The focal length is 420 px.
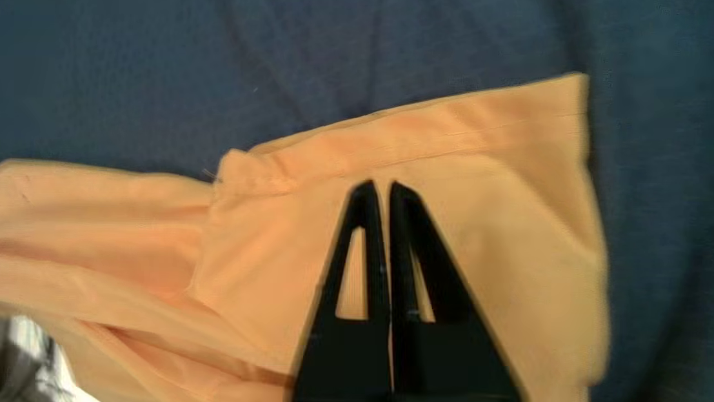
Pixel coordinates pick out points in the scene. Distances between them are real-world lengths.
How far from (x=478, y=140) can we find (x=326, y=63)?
2.55 inches

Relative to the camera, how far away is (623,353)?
0.144 m

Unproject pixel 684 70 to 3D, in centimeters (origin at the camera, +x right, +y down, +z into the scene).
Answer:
(10.1, -4.0, 13.2)

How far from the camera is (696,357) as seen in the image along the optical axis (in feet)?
0.423

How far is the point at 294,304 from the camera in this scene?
0.166 m

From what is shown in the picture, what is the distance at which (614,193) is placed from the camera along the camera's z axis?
5.53 inches

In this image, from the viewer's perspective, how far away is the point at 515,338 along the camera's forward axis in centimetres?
14.3

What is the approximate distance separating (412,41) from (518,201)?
0.074 metres

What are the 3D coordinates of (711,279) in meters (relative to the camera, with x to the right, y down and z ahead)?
(0.111, 0.024, 0.132)

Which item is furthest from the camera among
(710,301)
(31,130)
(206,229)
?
(31,130)

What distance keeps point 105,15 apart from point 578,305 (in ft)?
0.844

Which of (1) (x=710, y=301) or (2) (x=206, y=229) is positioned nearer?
(1) (x=710, y=301)

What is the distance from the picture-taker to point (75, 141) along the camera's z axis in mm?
235

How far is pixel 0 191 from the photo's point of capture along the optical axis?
0.798 feet

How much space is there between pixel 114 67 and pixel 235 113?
0.087 metres

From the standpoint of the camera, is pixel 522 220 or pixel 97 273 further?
pixel 97 273

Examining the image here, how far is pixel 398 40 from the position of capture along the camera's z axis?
0.163 metres

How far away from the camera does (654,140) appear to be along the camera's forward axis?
136mm

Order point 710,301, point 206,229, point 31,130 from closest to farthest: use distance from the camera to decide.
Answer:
point 710,301 < point 206,229 < point 31,130

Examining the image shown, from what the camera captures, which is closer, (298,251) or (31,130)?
(298,251)

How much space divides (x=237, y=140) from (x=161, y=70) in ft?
0.188

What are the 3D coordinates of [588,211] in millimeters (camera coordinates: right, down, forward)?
(76, 4, 139)

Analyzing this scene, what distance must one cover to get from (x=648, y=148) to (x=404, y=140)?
7.9 centimetres
